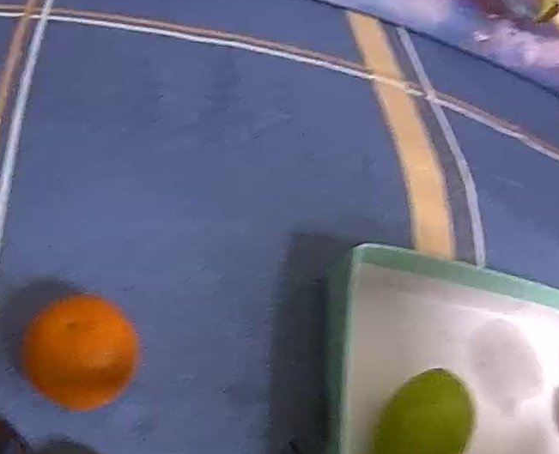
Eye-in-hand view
| farther from camera (the surface at column 39, row 227 vs the surface at column 60, row 438) | the surface at column 39, row 227 |
| farther from camera (the surface at column 103, row 285 vs the surface at column 154, row 172) | the surface at column 154, row 172 |
| farther from camera (the surface at column 339, row 31 vs the surface at column 295, row 299) | the surface at column 339, row 31 |
| estimated depth of the surface at column 183, row 244 | 21 cm |
| est. distance the surface at column 60, row 438 to the surface at column 183, row 244 | 9 cm |
